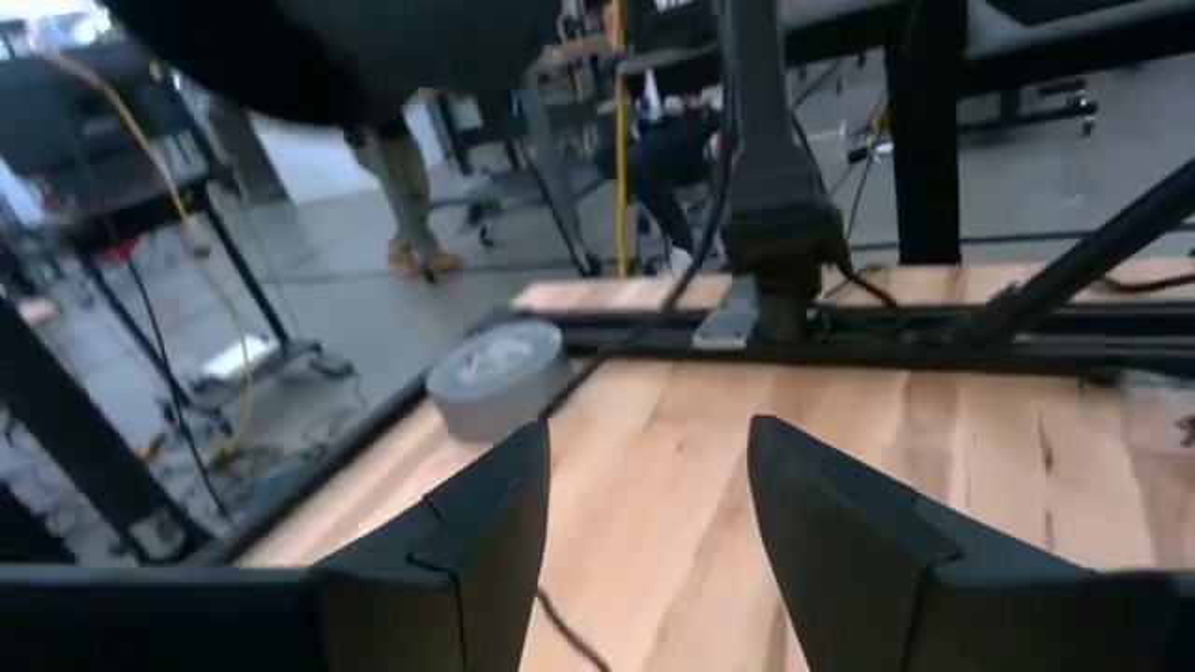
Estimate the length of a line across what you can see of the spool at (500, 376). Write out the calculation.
Real size: about 13.2 cm
Edges: (443, 418), (560, 334)
Size in pixels = sqrt((560 - 443)^2 + (418 - 334)^2) = 144 px
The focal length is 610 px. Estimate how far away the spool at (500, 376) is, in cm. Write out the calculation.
Depth = focal length * real size / size in pixels = 610 * 13.2 / 144 = 55.9 cm
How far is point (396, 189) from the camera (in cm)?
328.5
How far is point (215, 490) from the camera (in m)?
2.076
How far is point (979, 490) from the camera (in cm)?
35.5
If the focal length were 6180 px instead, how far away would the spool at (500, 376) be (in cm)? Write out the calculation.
Depth = focal length * real size / size in pixels = 6180 * 13.2 / 144 = 566.5 cm
